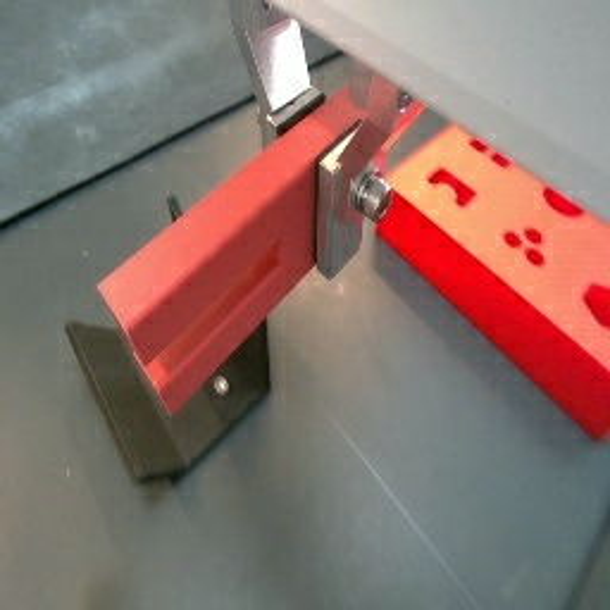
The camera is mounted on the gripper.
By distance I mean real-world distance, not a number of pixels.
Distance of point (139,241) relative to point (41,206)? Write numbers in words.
twelve centimetres

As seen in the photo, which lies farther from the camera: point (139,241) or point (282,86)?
point (139,241)

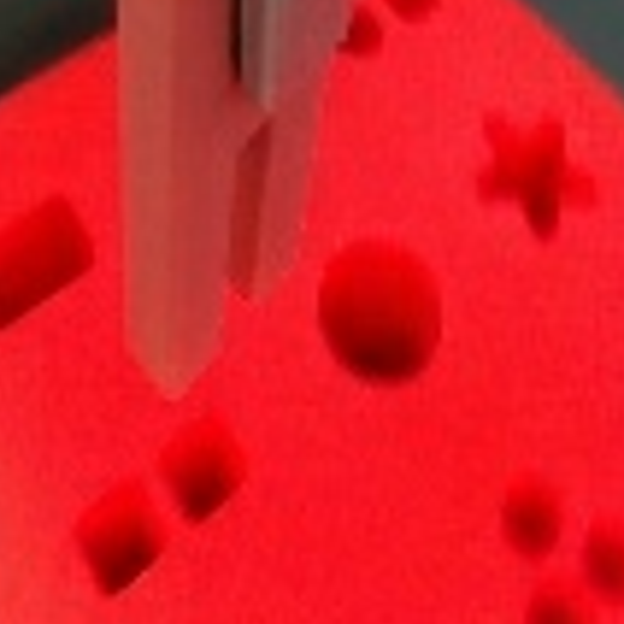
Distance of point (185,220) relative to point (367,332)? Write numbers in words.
fifteen centimetres

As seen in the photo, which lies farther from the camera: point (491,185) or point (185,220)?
point (491,185)

